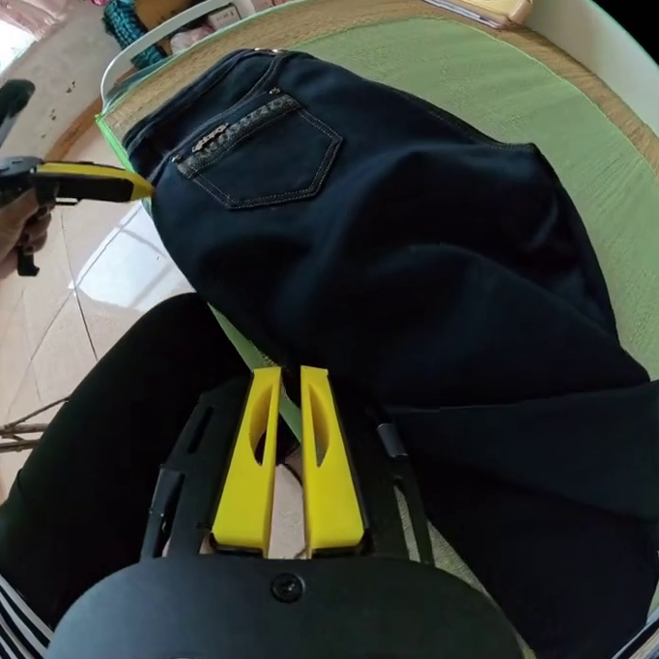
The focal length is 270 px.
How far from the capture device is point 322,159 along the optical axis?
226 millimetres

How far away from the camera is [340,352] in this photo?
19.3cm

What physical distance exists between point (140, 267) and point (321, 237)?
3.711 ft

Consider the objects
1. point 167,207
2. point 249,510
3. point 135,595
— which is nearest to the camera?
point 135,595

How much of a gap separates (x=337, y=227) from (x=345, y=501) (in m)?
0.18

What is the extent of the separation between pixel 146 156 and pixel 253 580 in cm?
37.2

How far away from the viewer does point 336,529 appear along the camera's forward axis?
5.5cm

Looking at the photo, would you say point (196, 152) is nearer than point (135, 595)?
No

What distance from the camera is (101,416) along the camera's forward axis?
0.17 metres

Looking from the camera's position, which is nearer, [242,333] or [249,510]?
[249,510]

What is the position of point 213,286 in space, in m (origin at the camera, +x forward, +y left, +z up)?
(0.213, 0.095, 0.038)

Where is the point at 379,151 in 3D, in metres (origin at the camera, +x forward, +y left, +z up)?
(0.219, -0.048, 0.159)

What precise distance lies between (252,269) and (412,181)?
14.7 cm

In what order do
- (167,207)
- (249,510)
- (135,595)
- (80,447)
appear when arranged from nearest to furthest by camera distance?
(135,595)
(249,510)
(80,447)
(167,207)

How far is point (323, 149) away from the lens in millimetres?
228

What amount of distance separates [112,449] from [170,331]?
119mm

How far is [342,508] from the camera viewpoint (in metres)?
0.06

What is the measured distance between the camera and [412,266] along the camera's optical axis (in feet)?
0.63

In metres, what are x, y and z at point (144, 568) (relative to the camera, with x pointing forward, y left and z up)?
(0.031, 0.036, -0.047)

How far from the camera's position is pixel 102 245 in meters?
1.04

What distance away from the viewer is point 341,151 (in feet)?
0.74

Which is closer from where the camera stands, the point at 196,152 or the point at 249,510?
the point at 249,510

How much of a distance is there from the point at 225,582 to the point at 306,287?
183mm
